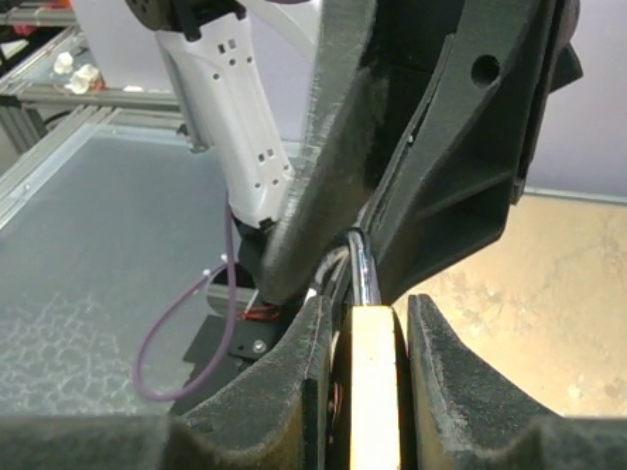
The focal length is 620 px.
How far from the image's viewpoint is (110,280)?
0.801m

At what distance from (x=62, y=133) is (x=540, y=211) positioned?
2.611 ft

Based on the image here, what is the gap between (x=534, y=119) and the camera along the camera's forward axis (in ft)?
0.634

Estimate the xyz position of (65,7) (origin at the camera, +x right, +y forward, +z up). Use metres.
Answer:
(-0.608, 1.588, 0.563)

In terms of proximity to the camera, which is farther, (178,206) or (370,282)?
(178,206)

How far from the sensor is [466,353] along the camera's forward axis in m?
0.101

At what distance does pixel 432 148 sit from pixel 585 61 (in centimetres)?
63.8

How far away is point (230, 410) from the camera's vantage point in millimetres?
80

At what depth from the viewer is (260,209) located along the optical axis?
0.588 metres

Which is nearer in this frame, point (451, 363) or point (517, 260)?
point (451, 363)

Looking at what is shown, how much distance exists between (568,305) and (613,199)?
0.221 m

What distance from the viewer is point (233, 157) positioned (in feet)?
1.840

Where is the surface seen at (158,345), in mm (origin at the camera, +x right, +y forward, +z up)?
(-171, 706, -123)

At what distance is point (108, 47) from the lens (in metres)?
1.166

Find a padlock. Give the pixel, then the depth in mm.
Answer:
[373, 380], 112 mm

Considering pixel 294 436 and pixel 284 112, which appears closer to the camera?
pixel 294 436

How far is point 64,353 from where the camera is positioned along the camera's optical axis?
2.370 ft

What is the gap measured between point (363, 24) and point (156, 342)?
593mm
